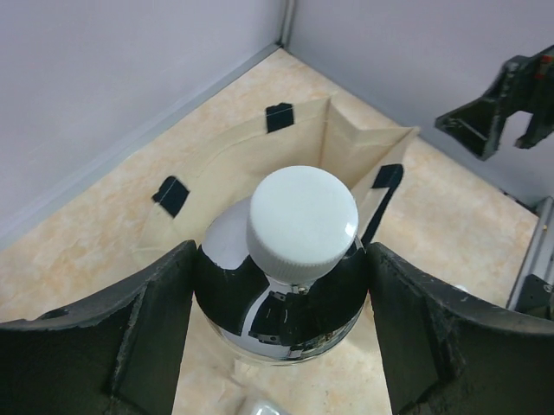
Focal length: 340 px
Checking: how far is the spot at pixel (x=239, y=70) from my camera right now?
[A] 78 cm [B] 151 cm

A

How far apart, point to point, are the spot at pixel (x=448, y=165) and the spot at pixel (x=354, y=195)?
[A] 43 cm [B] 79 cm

A

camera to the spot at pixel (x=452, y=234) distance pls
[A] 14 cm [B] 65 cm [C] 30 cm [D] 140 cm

B

